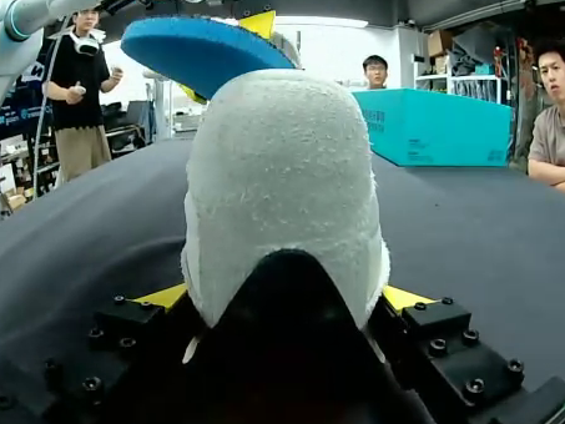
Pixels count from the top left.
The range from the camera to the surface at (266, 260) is 2.8 inches.
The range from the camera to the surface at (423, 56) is 156.0 inches.
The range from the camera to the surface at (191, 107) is 167.6 inches.
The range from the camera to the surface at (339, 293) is 3.0 inches.
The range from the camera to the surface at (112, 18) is 136.0 inches.
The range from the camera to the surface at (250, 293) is 2.8 inches.
